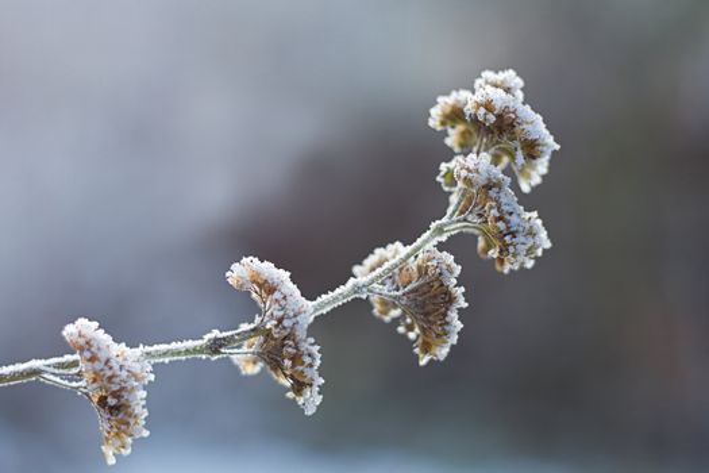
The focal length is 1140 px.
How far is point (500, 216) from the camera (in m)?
0.152
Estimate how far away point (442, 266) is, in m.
0.154
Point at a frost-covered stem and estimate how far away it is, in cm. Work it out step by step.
Position in the image: (385, 269)
Edge pixels: (313, 314), (457, 220)
Size in pixels = √((457 - 313)² + (314 - 220)²) = 172 px
True size ≈ 2.3 cm
Distance = focal length · true size / size in pixels = 1140 · 2.3 / 172 = 15.2 cm
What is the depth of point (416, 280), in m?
0.157
